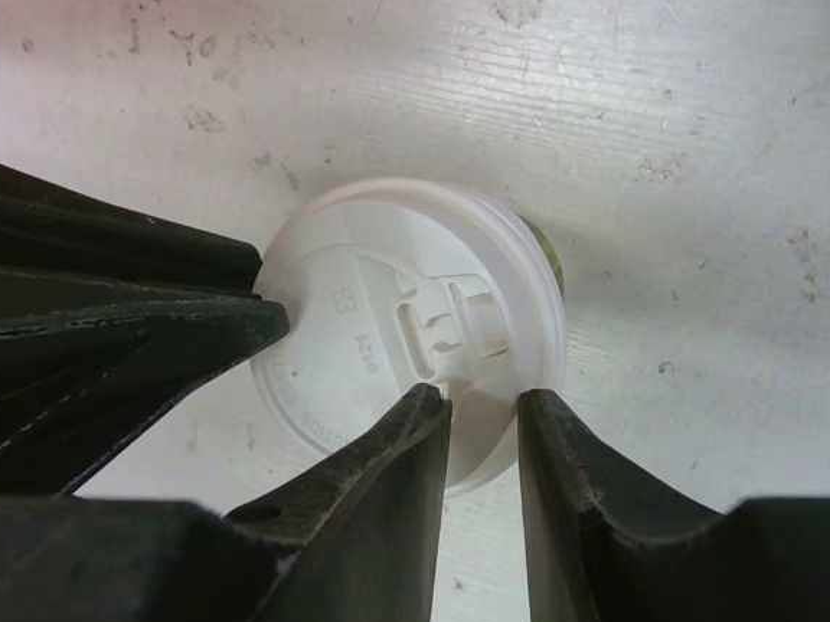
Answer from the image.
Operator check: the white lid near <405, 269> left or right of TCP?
left
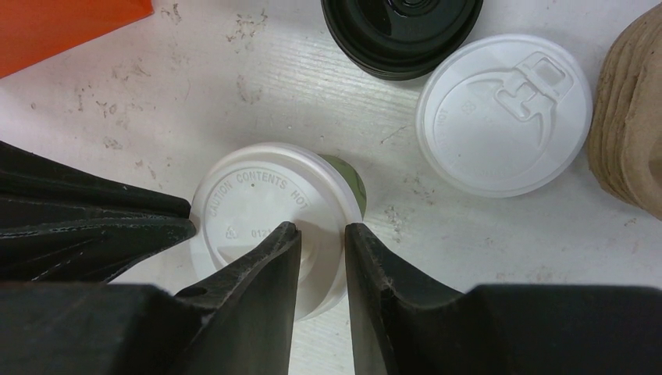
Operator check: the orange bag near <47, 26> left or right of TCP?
left
